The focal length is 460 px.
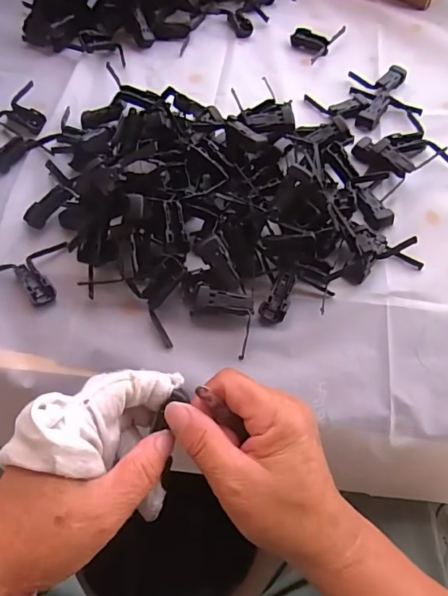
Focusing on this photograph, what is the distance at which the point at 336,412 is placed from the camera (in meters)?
0.348

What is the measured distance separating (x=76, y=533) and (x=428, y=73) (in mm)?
580

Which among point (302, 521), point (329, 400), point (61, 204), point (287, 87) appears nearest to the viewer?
point (302, 521)

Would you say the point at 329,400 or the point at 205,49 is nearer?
the point at 329,400

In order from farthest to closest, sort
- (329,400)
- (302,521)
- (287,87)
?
(287,87)
(329,400)
(302,521)

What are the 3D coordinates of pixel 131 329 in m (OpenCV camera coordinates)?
(-0.075, 0.025, 0.374)

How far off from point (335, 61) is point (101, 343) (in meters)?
0.436

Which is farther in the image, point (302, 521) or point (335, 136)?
point (335, 136)

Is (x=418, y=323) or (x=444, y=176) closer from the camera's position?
(x=418, y=323)

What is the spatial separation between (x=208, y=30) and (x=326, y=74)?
159 mm

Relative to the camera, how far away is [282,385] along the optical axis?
35.6cm

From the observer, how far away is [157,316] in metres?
0.380

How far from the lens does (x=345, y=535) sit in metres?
0.242

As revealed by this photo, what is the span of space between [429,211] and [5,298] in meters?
0.392

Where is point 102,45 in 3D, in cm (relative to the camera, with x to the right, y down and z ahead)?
(-14.2, -29.8, 54.2)

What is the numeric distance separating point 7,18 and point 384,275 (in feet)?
1.836

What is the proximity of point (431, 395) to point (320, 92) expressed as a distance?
0.355 metres

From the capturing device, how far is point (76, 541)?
0.695 ft

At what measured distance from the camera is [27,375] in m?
0.356

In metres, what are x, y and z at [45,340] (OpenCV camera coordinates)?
(-0.143, 0.034, 0.369)

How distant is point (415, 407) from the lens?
347mm

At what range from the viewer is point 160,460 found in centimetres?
24.7

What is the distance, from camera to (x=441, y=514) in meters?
0.389
